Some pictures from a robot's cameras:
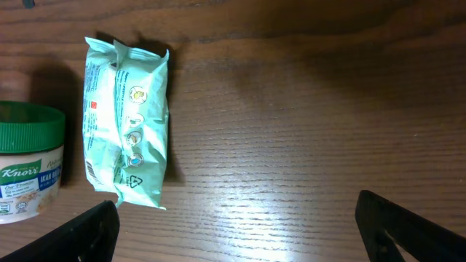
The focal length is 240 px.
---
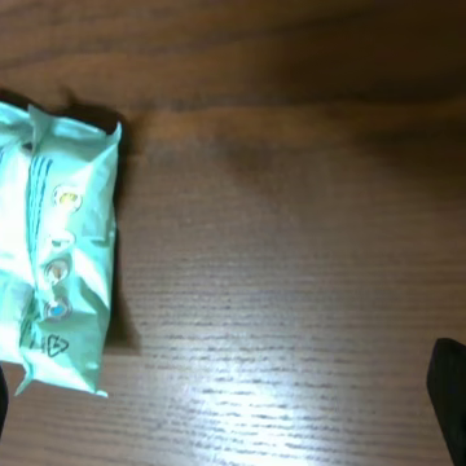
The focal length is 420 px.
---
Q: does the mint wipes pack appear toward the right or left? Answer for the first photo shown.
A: left
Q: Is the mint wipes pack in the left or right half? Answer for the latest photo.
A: left
